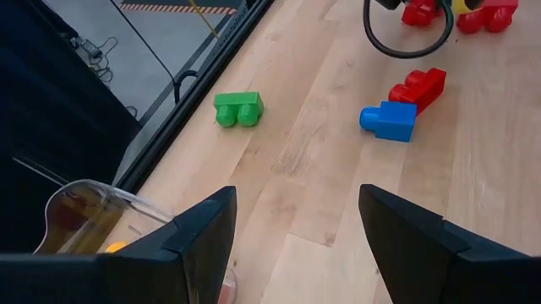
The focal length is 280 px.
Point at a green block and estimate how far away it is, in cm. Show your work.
Pixel: (239, 105)
Edges: (216, 110), (263, 108)
Size in the image = √((263 − 216)² + (110 − 108)²) = 47 px
True size ≈ 6.4 cm
Depth = focal length × true size ÷ size in the image = 280 × 6.4 ÷ 47 = 38.1 cm
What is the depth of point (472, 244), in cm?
6.1
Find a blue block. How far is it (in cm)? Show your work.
Pixel: (387, 119)
Edges: (360, 116), (414, 123)
Size in the image = √((414 − 360)² + (123 − 116)²) = 54 px
True size ≈ 5.8 cm
Depth = focal length × true size ÷ size in the image = 280 × 5.8 ÷ 54 = 30.1 cm
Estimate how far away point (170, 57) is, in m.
2.18
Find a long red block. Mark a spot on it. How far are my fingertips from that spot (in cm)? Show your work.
Where the fingertips would meet: at (298, 202), depth ≈ 11.0 cm
Long red block: at (419, 91), depth ≈ 31.7 cm
Forward = object depth − fingertip depth = 31.7 − 11.0 = 20.7 cm
Right of the fingertips ≈ 16.1 cm
Down from the fingertips ≈ -9.3 cm
Total distance = √(forward² + right² + down²) = √(20.7² + 16.1² + (-9.3)²) = 27.8 cm
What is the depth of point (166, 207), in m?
0.34
